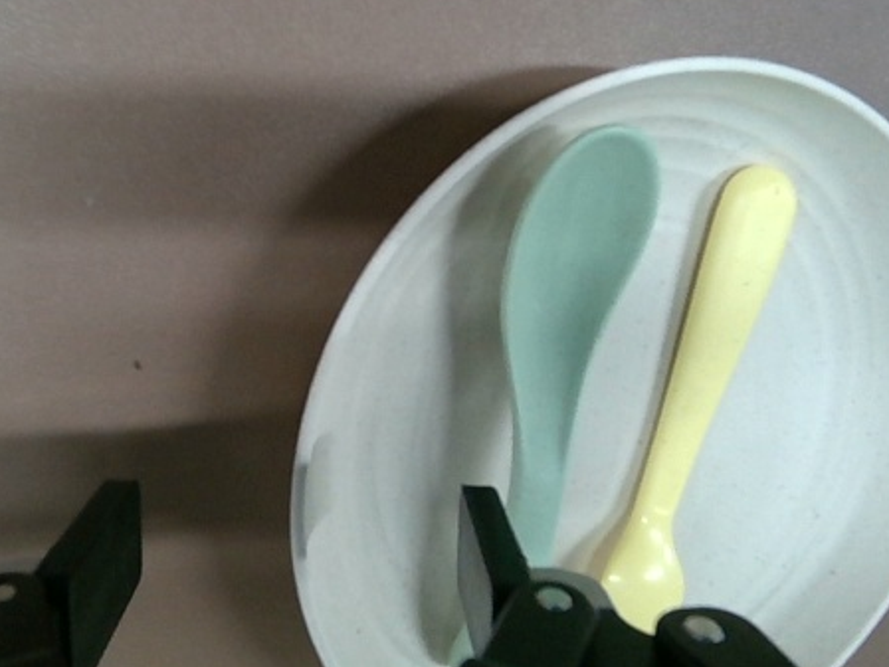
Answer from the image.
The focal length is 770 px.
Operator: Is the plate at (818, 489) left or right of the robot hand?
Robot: right
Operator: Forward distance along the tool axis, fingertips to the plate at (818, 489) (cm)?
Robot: 7.5
